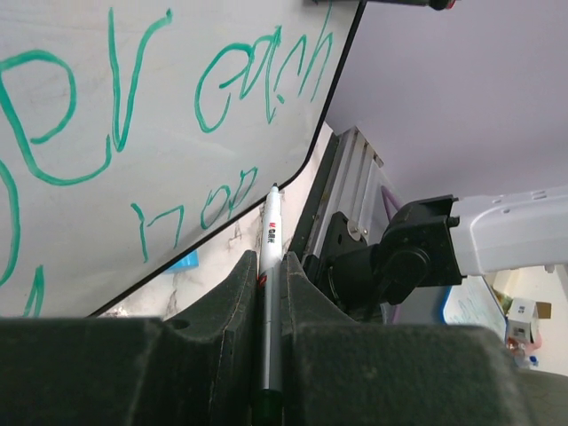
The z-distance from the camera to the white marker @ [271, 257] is 139 mm.
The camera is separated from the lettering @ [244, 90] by 151 mm.
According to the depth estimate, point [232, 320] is 79 mm from the camera.
